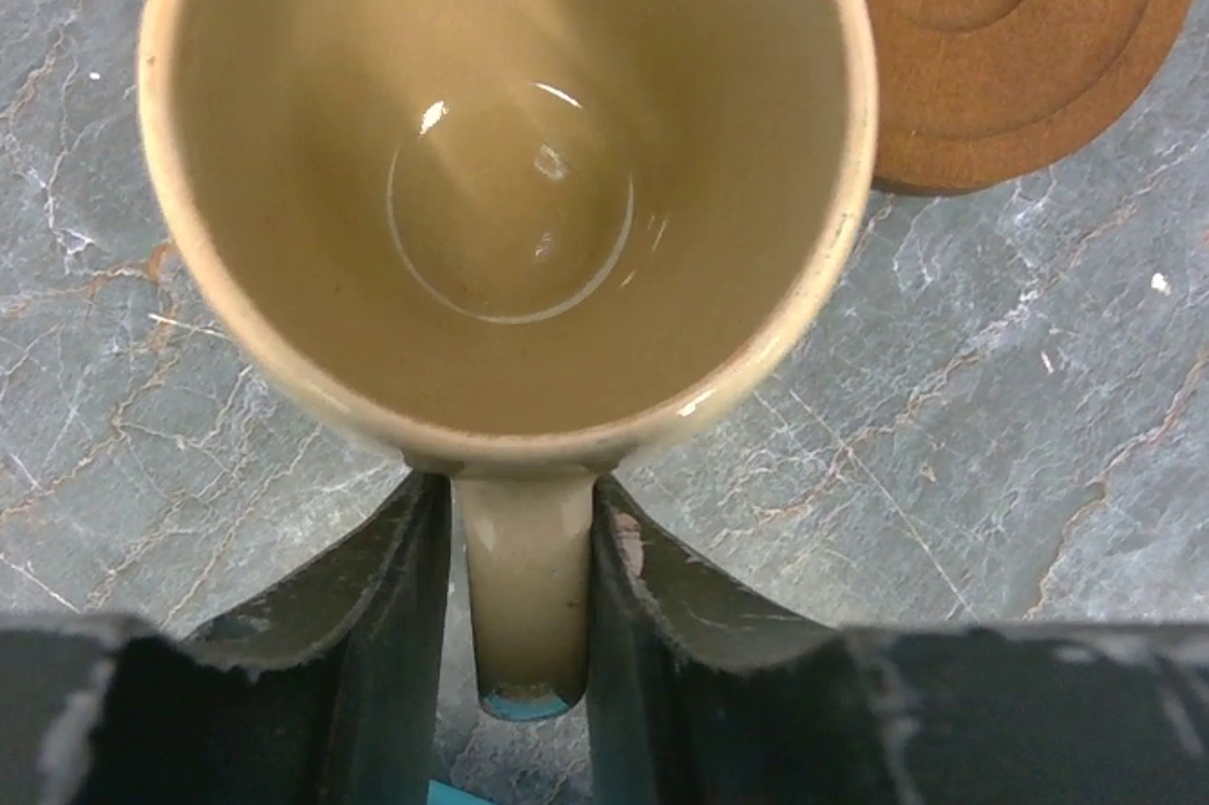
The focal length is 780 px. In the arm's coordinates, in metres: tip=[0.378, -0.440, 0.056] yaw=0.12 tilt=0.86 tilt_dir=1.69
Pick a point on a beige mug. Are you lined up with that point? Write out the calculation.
Beige mug: pixel (509, 147)
Where the gripper would land, going straight down: (508, 474)
Error right in the picture: about 0.001 m
Error up in the picture: about 0.065 m
Picture right, in the arm's axes = (cos(yaw), sin(yaw)) = (cos(0.12), sin(0.12)) = (0.993, 0.120)
Picture up, in the arm's axes = (-sin(yaw), cos(yaw)) = (-0.120, 0.993)
Move = error right * picture right + error up * picture up = 0.001 * (0.993, 0.120) + 0.065 * (-0.120, 0.993) = (-0.007, 0.065) m
Target = tip + move = (0.378, -0.440) + (-0.007, 0.065) = (0.371, -0.375) m
Length of the move = sqrt((-0.007)^2 + 0.065^2) = 0.065 m
Lined up (within 0.02 m)? 0.065 >= 0.02, so no
